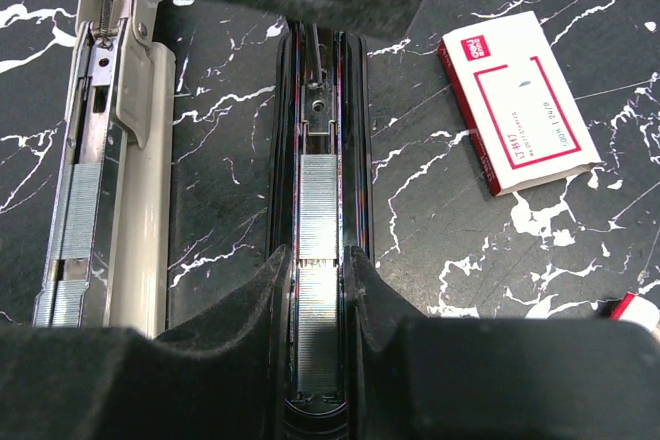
Edge to edge, how wide is the box, in millimeters? Answer in JSON.
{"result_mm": 41}
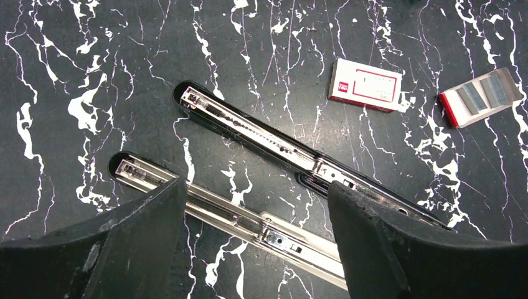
Edge to edge, how wide is the small white box at pixel (365, 85), in millimeters? Answer in JSON.
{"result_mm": 41}
